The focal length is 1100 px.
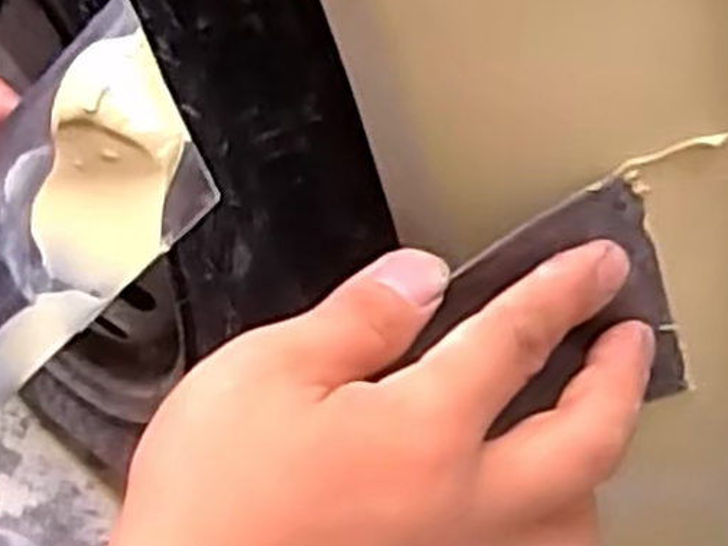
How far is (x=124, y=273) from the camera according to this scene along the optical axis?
12.74 inches

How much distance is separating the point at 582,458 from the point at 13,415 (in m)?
0.704

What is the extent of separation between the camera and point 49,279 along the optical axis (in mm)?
334

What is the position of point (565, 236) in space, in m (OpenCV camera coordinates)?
(0.052, -0.009, 0.302)

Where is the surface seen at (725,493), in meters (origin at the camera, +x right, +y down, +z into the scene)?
(0.112, 0.070, 0.356)

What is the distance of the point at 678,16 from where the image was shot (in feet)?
0.899

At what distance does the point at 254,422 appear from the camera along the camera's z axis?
0.827ft

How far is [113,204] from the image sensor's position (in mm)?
326

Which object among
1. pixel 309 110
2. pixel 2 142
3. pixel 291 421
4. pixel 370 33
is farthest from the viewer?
pixel 309 110

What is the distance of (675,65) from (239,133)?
19.5cm

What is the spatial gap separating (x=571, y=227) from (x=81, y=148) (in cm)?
14.3

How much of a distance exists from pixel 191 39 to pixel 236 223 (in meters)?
0.077

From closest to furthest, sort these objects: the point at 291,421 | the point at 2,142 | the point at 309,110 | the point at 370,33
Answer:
the point at 291,421
the point at 370,33
the point at 2,142
the point at 309,110

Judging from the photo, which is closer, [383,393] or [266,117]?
[383,393]

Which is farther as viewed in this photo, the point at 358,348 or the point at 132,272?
the point at 132,272

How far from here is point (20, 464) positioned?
0.859 metres

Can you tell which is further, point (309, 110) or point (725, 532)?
point (309, 110)

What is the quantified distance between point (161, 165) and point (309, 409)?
102 mm

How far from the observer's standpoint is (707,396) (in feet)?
1.068

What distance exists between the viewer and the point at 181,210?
0.318 m

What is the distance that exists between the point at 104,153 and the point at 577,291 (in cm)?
14.0

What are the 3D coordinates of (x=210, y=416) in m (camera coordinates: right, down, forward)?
(-0.036, 0.034, 0.255)

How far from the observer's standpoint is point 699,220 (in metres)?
0.296
